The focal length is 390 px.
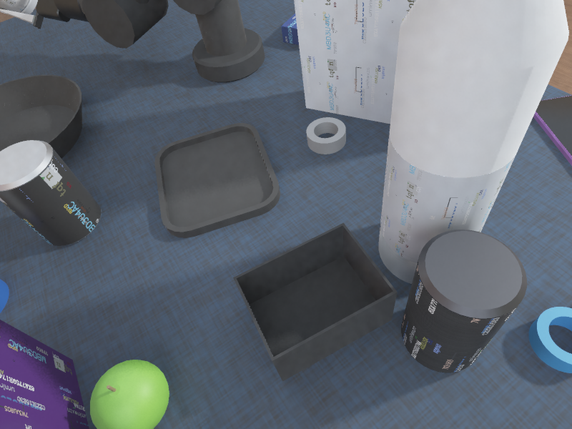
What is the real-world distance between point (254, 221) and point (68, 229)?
0.21 metres

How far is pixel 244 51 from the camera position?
24.62 inches

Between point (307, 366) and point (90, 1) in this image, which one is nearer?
point (307, 366)

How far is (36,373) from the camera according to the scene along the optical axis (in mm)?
306

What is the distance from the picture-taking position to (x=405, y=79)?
230 mm

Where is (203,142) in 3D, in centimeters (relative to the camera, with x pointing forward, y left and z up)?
(54.9, 11.8, 10.2)

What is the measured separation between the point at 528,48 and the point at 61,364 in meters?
0.42

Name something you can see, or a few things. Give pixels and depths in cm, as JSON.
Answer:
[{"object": "bin", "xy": [316, 299], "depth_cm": 38.0}, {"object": "tray", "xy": [214, 180], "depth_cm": 50.0}, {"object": "can", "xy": [46, 193], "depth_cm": 40.8}]

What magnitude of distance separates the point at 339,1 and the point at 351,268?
0.29 m

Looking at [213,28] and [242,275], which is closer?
[242,275]

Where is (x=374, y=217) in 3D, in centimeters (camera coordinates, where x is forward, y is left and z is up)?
(43.4, -9.9, -0.3)

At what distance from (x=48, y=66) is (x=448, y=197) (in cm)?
81.3

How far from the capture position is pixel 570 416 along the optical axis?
11.64 inches

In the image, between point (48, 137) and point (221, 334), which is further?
point (48, 137)

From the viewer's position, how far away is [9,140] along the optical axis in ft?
2.02

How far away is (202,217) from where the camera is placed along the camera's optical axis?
18.28 inches

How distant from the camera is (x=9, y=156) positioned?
411 mm

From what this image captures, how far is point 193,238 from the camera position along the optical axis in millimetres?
450
